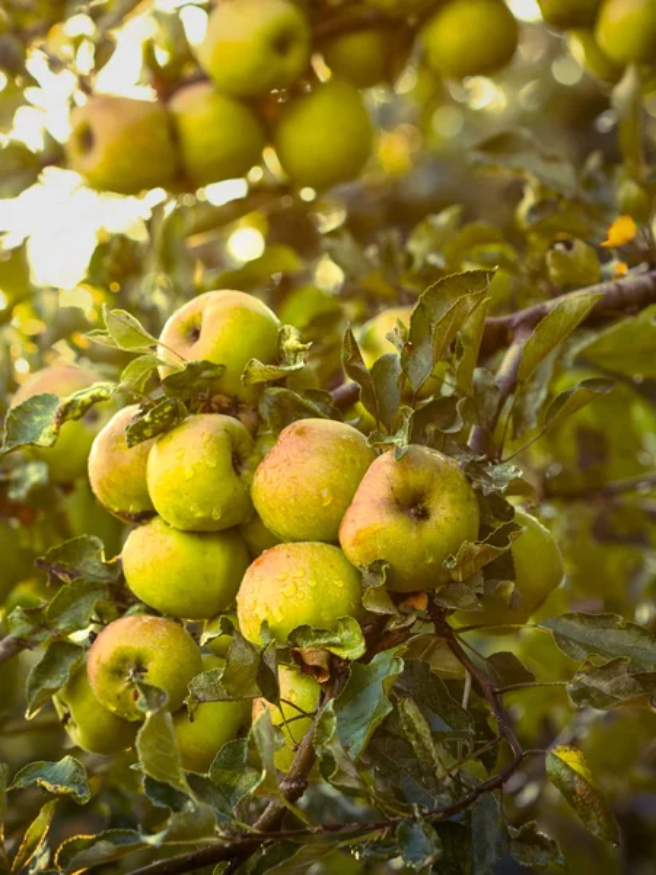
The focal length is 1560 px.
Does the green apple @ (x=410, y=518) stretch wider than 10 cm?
No

